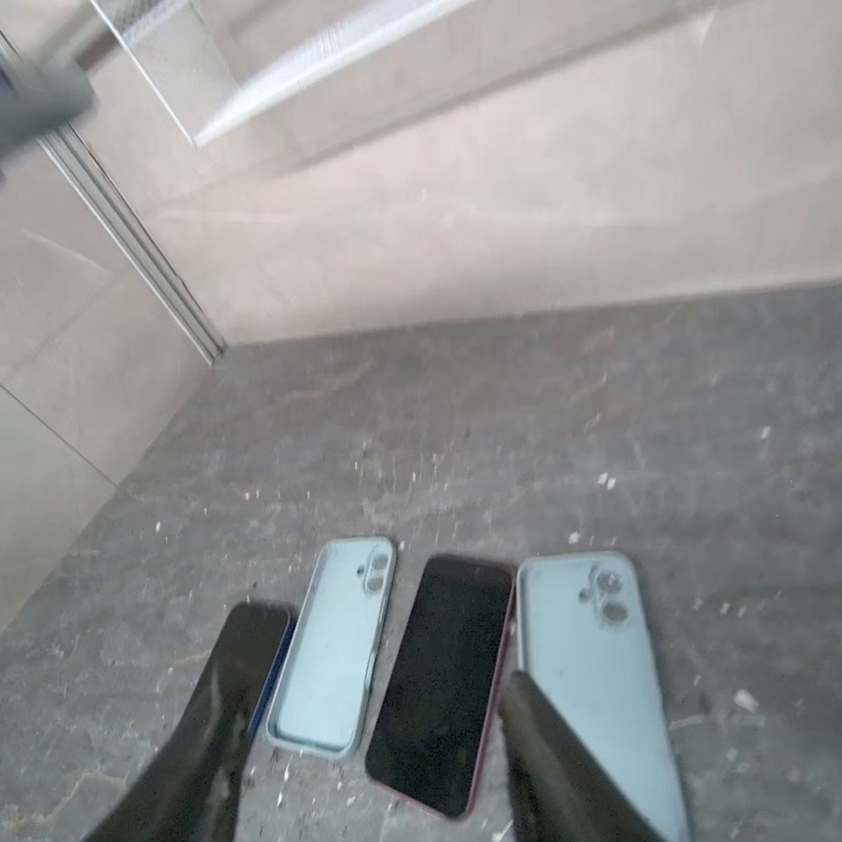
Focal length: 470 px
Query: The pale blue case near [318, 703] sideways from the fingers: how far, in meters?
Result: Left: 0.039 m.
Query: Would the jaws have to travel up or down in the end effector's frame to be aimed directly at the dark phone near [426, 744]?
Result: Down.
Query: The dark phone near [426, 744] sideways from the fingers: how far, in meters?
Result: Right: 0.034 m.
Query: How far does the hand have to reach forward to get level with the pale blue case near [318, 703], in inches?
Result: 6.2 in.
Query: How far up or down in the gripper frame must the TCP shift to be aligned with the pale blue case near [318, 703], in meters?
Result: Down: 0.236 m.
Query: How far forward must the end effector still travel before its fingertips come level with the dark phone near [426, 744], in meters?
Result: 0.114 m.
